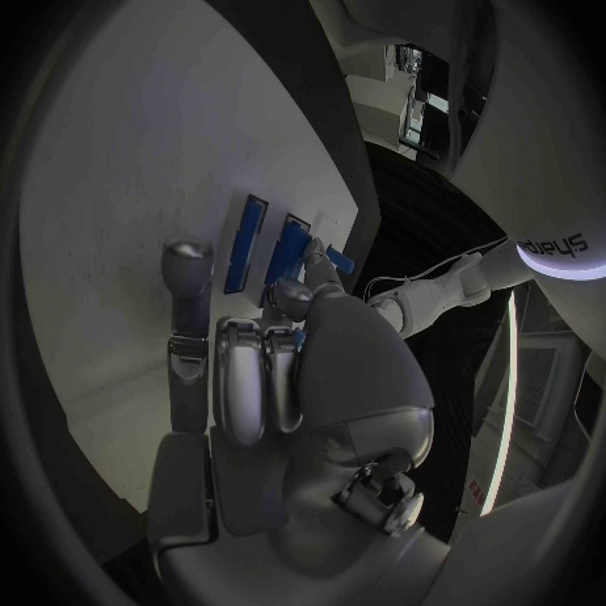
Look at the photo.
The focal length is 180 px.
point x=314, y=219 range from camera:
0.188 m.
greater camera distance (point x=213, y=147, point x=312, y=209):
Point x=312, y=209.
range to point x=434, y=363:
0.861 m.
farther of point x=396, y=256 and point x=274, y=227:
Point x=396, y=256.
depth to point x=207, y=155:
0.071 m.
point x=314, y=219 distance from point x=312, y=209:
0.013 m.
